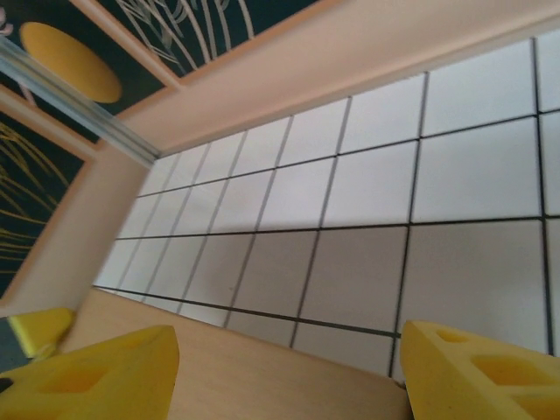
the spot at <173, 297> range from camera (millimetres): 488
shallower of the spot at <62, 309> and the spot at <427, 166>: spot at <62, 309>
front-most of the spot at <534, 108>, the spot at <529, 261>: spot at <529, 261>
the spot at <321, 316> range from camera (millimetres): 327
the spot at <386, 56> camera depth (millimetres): 436
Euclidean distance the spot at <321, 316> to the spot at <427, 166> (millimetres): 177
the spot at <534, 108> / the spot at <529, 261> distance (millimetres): 141
